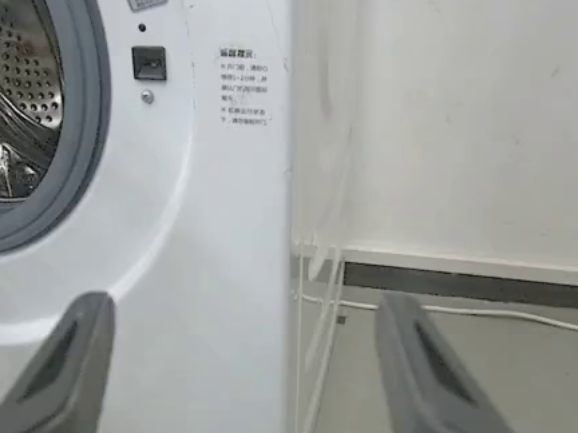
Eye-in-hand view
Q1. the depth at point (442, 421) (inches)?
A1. 3.2 in.

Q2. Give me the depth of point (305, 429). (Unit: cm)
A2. 63.0 cm.

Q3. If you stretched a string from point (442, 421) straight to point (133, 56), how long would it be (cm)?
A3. 38.5 cm.

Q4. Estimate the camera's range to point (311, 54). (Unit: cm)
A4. 45.2 cm.

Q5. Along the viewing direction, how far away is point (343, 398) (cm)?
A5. 83.3 cm.

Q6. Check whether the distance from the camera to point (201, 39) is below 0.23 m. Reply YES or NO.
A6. NO.

